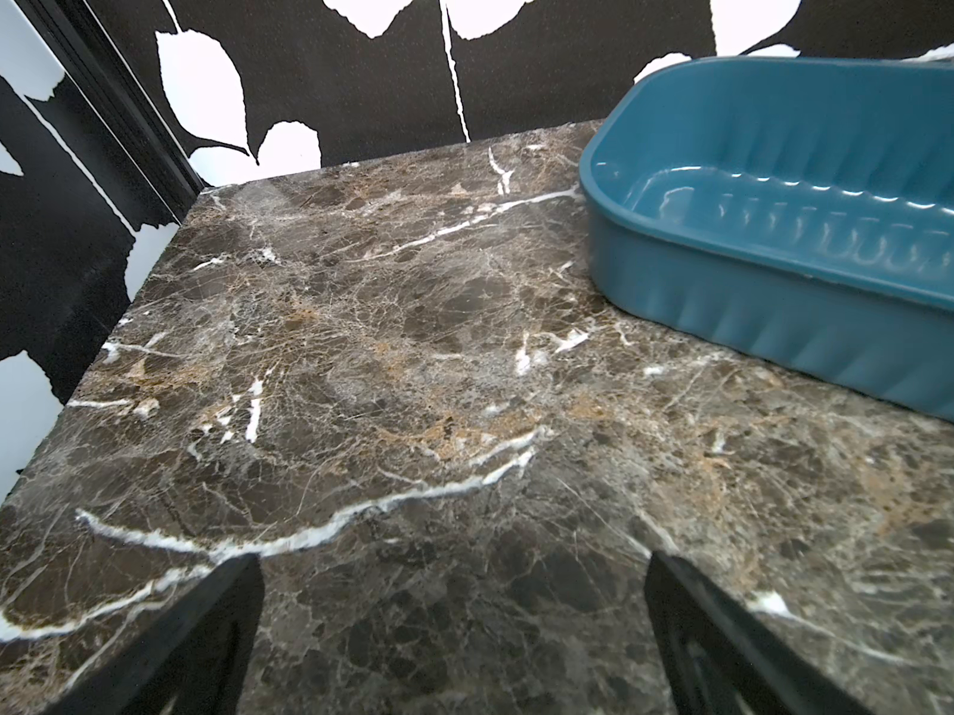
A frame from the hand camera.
Question: Given the gripper's current pointing direction, how far ahead of the fingertips is the teal storage box located at (821, 328)? Use centimeters.
Answer: 7.9 cm

Question: Give the two-axis move, ignoring depth, that centers the gripper on the teal storage box located at (821, 328). Use centimeters.
Answer: right: 14.3 cm, then up: 2.4 cm

